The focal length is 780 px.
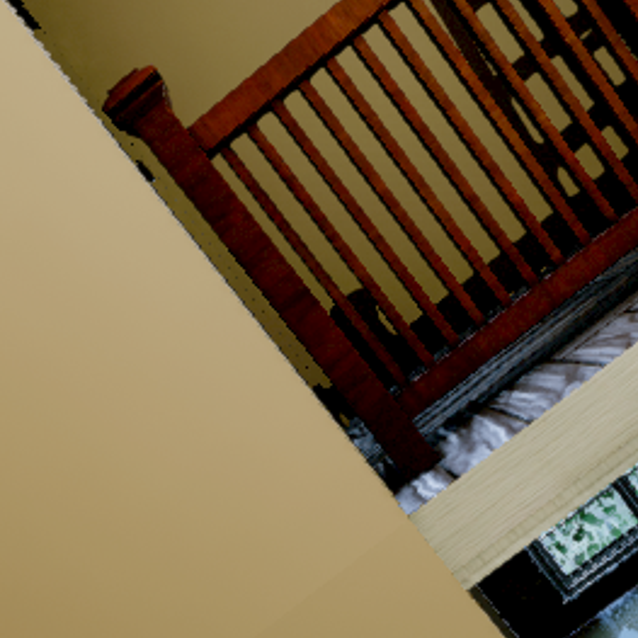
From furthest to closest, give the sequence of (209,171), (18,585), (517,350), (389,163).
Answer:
(389,163), (517,350), (209,171), (18,585)

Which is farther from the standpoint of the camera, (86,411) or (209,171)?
(209,171)

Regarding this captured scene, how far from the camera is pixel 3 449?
4.96ft

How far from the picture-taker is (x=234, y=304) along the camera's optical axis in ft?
5.02

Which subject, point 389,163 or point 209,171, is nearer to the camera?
point 209,171

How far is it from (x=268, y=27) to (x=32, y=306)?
2464 mm

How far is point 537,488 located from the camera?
5.04 feet

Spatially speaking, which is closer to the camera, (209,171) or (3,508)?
(3,508)

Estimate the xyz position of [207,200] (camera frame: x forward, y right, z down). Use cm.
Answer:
(180, -25, -24)

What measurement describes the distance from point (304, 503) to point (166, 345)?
413mm

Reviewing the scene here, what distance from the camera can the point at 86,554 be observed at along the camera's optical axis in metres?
1.50

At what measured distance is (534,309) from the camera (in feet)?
5.94

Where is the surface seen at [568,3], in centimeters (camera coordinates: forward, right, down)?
(368, 108, -131)

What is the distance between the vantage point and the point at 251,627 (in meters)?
1.50

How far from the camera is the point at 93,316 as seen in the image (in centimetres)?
153

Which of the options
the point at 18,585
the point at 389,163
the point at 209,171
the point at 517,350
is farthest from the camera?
the point at 389,163

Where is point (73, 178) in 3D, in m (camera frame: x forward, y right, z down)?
(1.54, -0.46, -0.25)

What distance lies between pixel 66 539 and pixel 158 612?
237 millimetres

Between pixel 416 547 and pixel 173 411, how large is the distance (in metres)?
0.56

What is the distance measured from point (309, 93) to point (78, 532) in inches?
42.3

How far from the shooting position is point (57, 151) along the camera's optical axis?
1537mm

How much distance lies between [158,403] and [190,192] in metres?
0.52

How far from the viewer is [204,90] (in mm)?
3633
